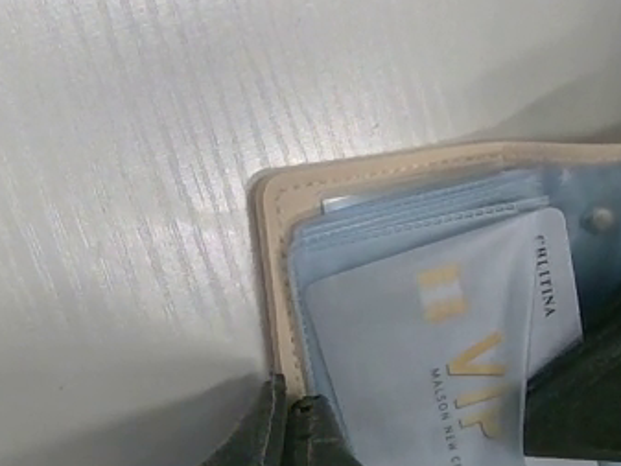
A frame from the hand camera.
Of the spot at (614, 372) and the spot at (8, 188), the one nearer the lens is the spot at (8, 188).
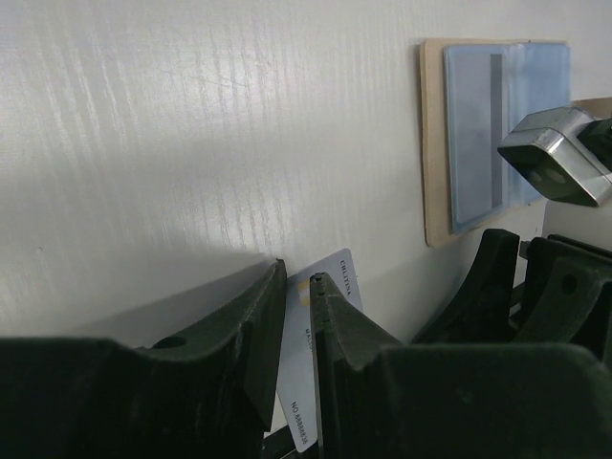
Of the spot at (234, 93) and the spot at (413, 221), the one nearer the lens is the spot at (234, 93).
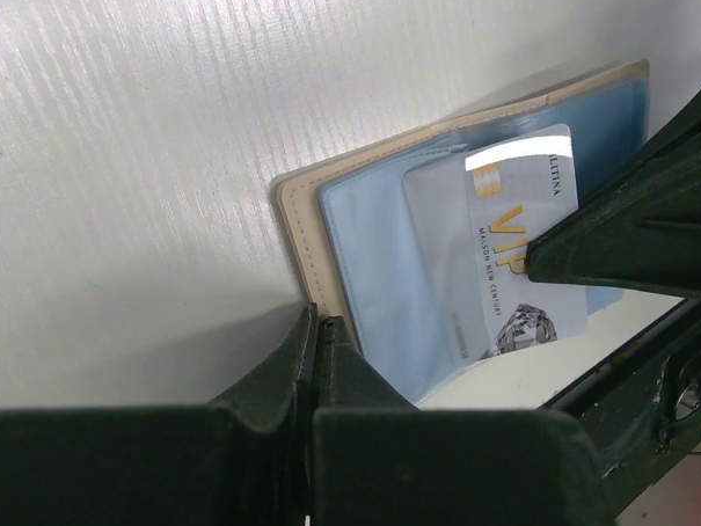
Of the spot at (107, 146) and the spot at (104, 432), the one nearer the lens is the spot at (104, 432).
